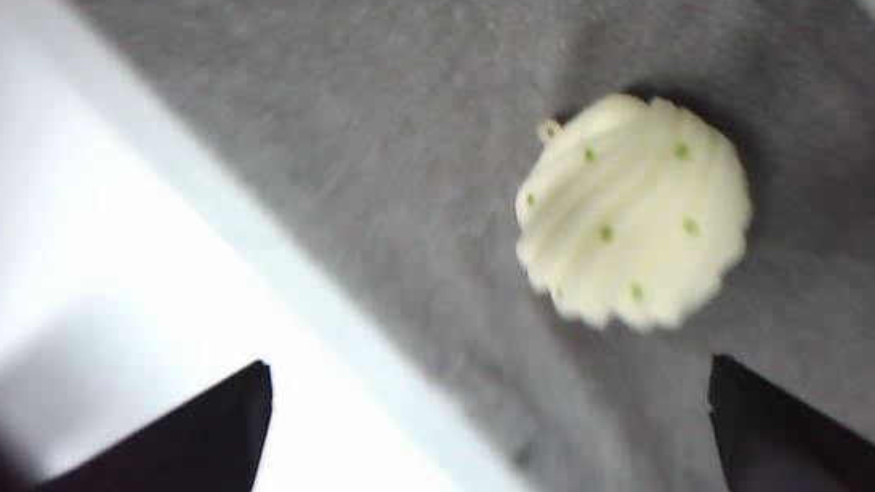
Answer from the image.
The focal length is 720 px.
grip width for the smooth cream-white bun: 6 cm
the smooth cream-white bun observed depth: 17 cm
